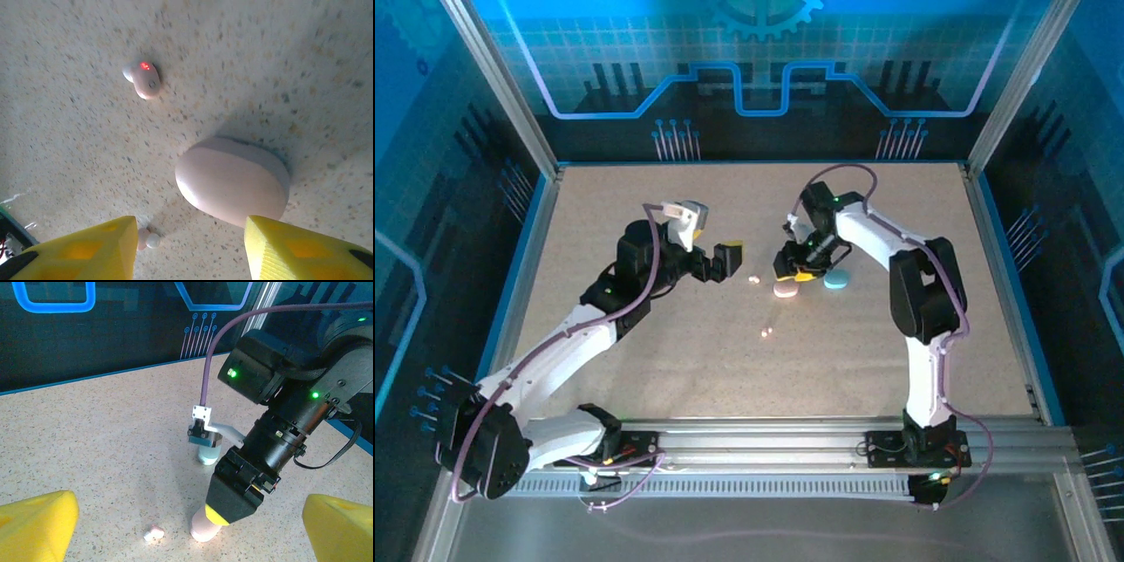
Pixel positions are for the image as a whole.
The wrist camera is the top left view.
Input: Along the approach direction, how far must the gripper still advance to reach the small earbud at (149, 239)?
Output: 0.070 m
Input: Q: lateral offset of the small earbud at (149, 239) from the end effector's fingertips.
Output: left: 0.034 m
